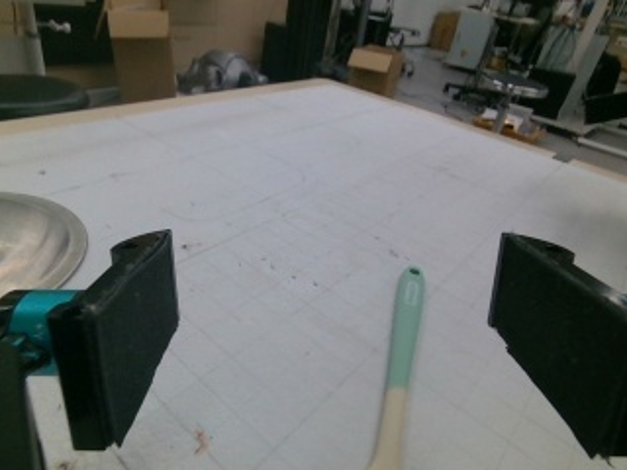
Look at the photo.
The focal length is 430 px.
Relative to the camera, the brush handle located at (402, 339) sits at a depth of 9 in.
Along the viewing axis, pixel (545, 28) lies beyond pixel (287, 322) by 121 in.
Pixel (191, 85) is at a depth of 101 in.
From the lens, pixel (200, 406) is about 7 in away.
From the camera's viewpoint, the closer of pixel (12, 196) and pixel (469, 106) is pixel (12, 196).
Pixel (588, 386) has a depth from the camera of 3 in.
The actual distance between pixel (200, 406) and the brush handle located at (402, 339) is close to 4 in.
